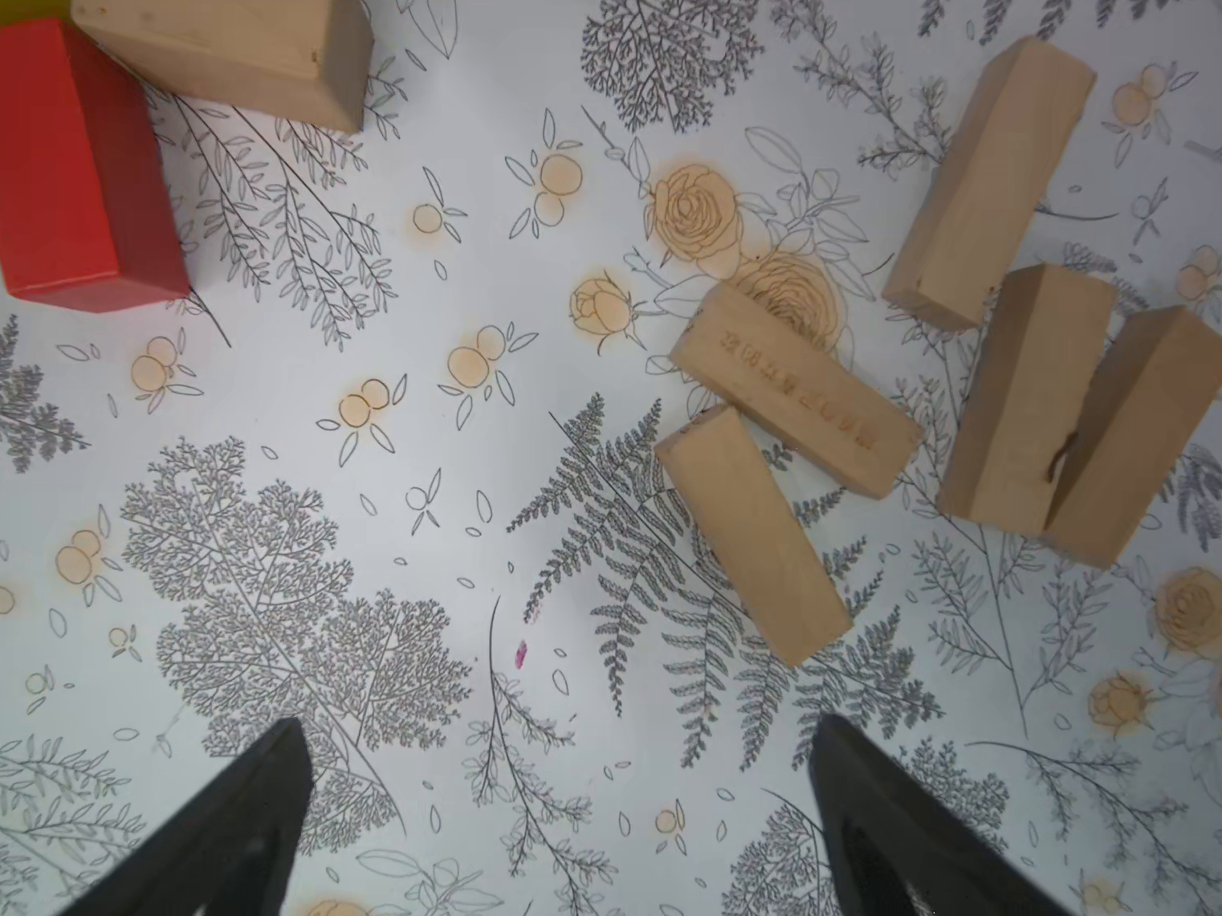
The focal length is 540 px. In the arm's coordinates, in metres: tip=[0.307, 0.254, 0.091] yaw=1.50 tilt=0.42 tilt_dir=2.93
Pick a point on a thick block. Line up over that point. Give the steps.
Thick block: pixel (1035, 84)
Where the gripper would land: (539, 592)
Gap right in the image ≈ 0.146 m
Gap up in the image ≈ 0.147 m
Image right, in the arm's axes = (cos(yaw), sin(yaw)) = (cos(1.50), sin(1.50)) = (0.071, 0.997)
Image up, in the arm's axes = (-sin(yaw), cos(yaw)) = (-0.997, 0.071)
Move = gap right · image right + gap up · image up = 0.146 · (0.071, 0.997) + 0.147 · (-0.997, 0.071) = (-0.136, 0.156) m
Goal = tip + move = (0.307, 0.254) + (-0.136, 0.156) = (0.171, 0.410) m
Length of the move = √((-0.136)² + 0.156²) = 0.207 m
Lined up before moving (within 0.02 m)? 0.207 ≥ 0.02, so no
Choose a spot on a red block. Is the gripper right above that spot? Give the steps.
Red block: pixel (55, 111)
Where the gripper would land: (539, 592)
Gap right in the image ≈ -0.123 m
Gap up in the image ≈ 0.126 m
Image right, in the arm's axes = (cos(yaw), sin(yaw)) = (cos(1.50), sin(1.50)) = (0.071, 0.997)
Image up, in the arm's axes = (-sin(yaw), cos(yaw)) = (-0.997, 0.071)
Move = gap right · image right + gap up · image up = -0.123 · (0.071, 0.997) + 0.126 · (-0.997, 0.071) = (-0.134, -0.114) m
Goal = tip + move = (0.307, 0.254) + (-0.134, -0.114) = (0.173, 0.140) m
Length of the move = √((-0.134)² + (-0.114)²) = 0.176 m
Lined up (within 0.02 m)? 0.176 ≥ 0.02, so no
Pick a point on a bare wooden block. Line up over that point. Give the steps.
Bare wooden block: pixel (714, 462)
Where the gripper would land: (539, 592)
Gap right in the image ≈ 0.052 m
Gap up in the image ≈ 0.041 m
Image right, in the arm's axes = (cos(yaw), sin(yaw)) = (cos(1.50), sin(1.50)) = (0.071, 0.997)
Image up, in the arm's axes = (-sin(yaw), cos(yaw)) = (-0.997, 0.071)
Move = gap right · image right + gap up · image up = 0.052 · (0.071, 0.997) + 0.041 · (-0.997, 0.071) = (-0.037, 0.055) m
Goal = tip + move = (0.307, 0.254) + (-0.037, 0.055) = (0.270, 0.309) m
Length of the move = √((-0.037)² + 0.055²) = 0.066 m
Lined up before moving (within 0.02 m)? 0.066 ≥ 0.02, so no
